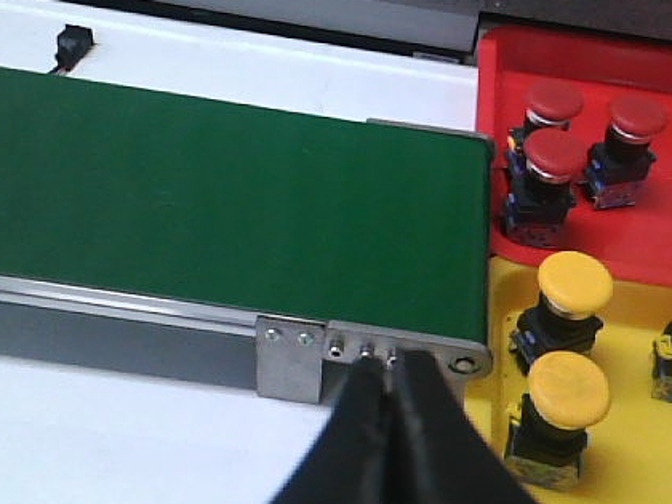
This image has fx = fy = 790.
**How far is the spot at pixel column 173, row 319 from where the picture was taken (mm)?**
388 millimeters

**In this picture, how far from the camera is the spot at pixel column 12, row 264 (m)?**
0.389 meters

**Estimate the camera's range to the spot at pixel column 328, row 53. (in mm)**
634 millimeters

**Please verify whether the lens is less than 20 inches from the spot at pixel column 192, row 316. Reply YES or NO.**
YES

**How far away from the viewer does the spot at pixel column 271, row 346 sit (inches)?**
15.4 inches

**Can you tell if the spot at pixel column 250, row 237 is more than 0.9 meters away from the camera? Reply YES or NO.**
NO

